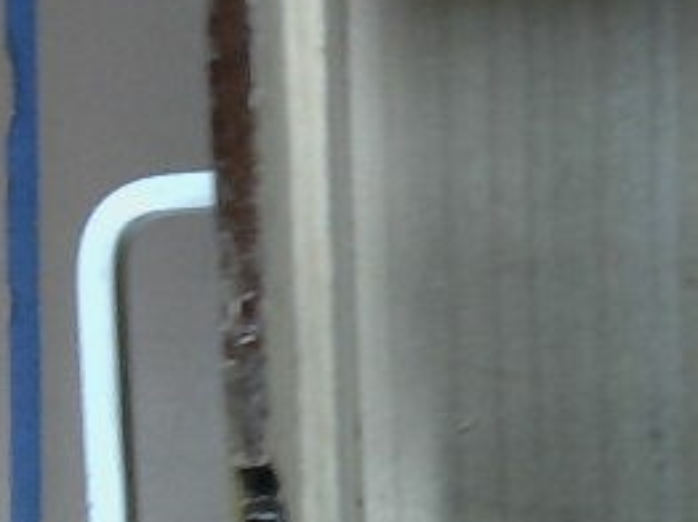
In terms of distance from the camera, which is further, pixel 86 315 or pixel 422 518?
pixel 86 315

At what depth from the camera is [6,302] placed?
1.346ft

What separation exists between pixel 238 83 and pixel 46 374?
210mm

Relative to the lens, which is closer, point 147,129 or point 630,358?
point 630,358

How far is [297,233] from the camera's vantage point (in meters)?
0.254

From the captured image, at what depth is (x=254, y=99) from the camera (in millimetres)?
226

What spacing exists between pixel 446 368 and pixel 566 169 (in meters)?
0.055

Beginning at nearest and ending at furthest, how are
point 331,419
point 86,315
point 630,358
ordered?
point 331,419
point 630,358
point 86,315

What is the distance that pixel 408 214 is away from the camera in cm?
29.2

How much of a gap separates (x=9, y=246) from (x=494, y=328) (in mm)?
188

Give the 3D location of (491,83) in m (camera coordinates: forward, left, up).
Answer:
(0.292, -0.033, 0.041)

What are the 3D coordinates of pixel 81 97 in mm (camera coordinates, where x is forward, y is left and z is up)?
(412, 85, 52)

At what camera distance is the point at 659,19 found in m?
0.289

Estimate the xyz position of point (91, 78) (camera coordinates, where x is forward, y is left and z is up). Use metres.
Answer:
(0.412, 0.081, 0.057)

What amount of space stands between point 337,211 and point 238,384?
57 mm

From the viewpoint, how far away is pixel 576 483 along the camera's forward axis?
0.287m

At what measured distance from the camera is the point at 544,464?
0.945 ft

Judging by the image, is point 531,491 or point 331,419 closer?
point 331,419

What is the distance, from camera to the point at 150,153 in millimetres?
411

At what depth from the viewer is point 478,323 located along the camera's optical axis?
0.290 m

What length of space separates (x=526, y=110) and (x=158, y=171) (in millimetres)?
157

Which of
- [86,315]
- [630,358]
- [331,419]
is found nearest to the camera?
[331,419]

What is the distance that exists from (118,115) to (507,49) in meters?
0.163
